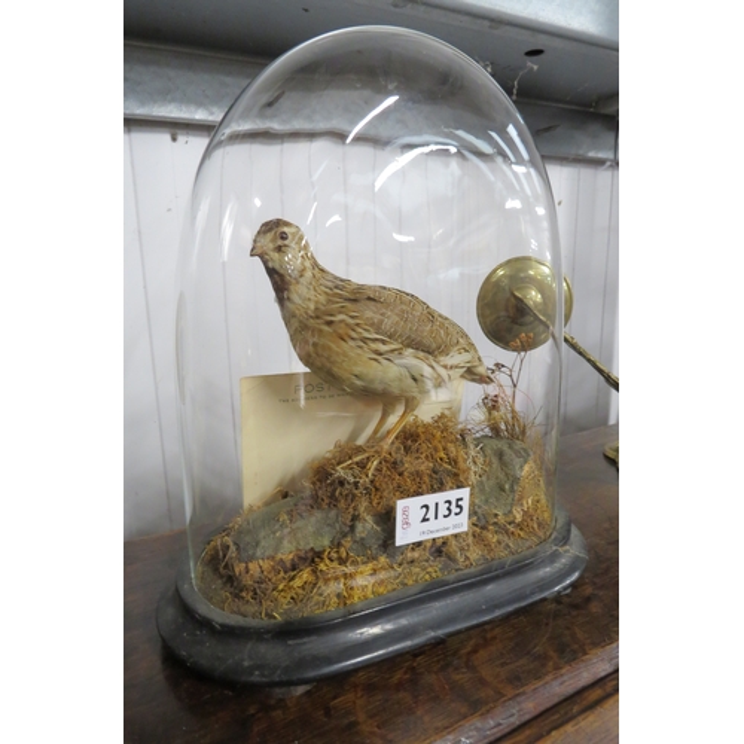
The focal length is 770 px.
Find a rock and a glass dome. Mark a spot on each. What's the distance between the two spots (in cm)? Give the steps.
Rock: pixel (286, 528), depth ≈ 44.8 cm
Glass dome: pixel (365, 331), depth ≈ 46.2 cm
Gap across the image ≈ 12.5 cm
Depth gap = 46.2 - 44.8 = 1.4 cm
Straight-line distance = √(gap across the image² + depth gap²) = √(12.5² + 1.4²) = 12.6 cm
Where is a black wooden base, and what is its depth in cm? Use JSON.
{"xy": [363, 621], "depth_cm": 45.2}
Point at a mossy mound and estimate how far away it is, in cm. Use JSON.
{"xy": [360, 523], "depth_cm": 45.4}
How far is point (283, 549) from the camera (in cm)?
44.6
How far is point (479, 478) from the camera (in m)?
0.491
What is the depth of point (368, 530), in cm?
45.5
